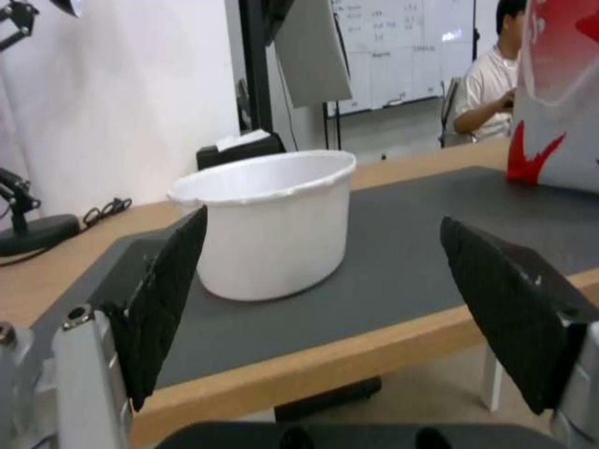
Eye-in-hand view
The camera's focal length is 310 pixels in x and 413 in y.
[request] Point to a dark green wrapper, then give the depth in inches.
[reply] No dark green wrapper in this image.
[request] Give a pixel on the white-and-red takeout bag, and its distance along the optical axis in inches.
[reply] 555,93, 17.0 inches
[request] Depth of the white round bowl from the viewer? (Unit: inches)
[reply] 11.3 inches.
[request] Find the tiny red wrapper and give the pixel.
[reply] No tiny red wrapper in view.
